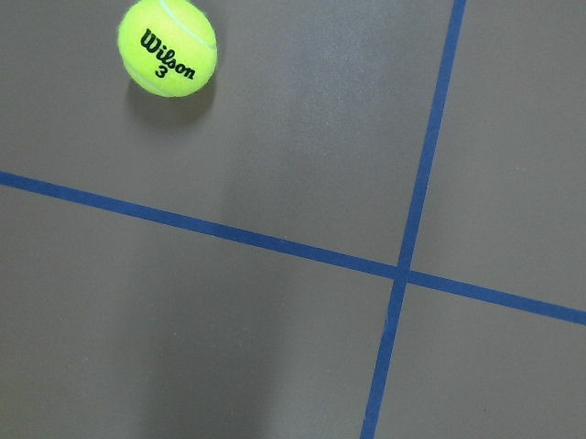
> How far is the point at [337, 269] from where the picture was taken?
32.6 cm
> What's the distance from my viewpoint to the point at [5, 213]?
32.7 cm
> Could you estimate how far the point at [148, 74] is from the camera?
29.0 cm
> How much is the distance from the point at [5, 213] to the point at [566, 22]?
48.0 cm
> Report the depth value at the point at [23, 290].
32.1 cm
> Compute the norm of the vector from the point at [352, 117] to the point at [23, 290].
28.8 cm
